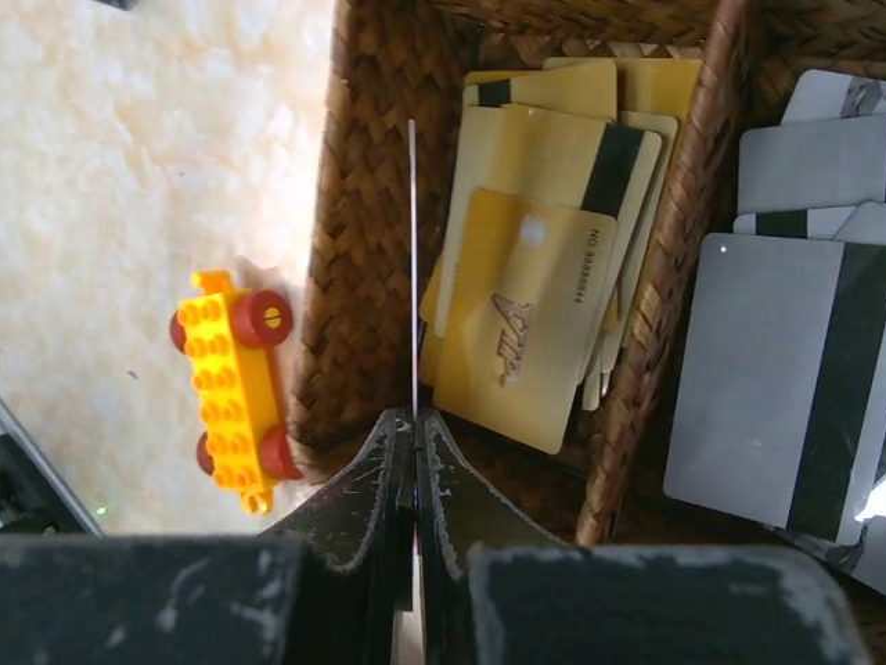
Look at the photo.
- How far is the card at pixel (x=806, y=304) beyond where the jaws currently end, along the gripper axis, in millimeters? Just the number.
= 34
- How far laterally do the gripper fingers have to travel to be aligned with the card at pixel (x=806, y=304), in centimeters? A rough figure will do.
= right 11
